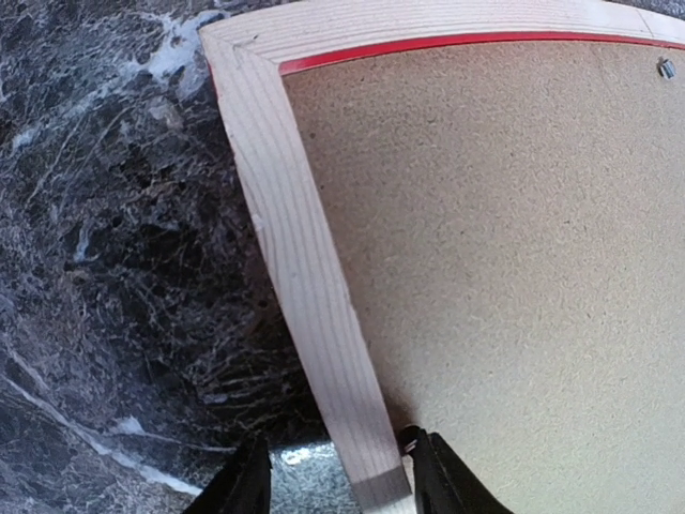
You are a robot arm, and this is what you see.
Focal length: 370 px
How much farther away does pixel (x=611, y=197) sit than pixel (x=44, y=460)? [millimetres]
22 mm
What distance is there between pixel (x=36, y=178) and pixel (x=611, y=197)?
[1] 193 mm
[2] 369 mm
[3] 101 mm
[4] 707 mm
[1] 193 mm
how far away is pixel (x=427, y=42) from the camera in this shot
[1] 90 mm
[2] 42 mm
[1] 90 mm
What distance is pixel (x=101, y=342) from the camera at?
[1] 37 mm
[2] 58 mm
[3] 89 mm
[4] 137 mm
[3] 89 mm
